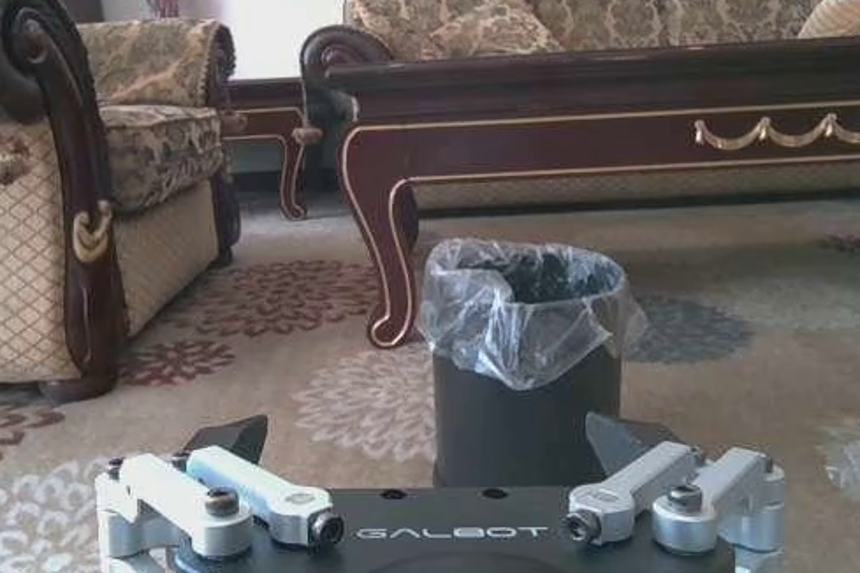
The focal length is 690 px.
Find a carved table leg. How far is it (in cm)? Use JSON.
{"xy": [368, 164], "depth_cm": 121.3}
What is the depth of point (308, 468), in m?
0.907
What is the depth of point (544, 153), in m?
1.203
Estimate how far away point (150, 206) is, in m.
1.397
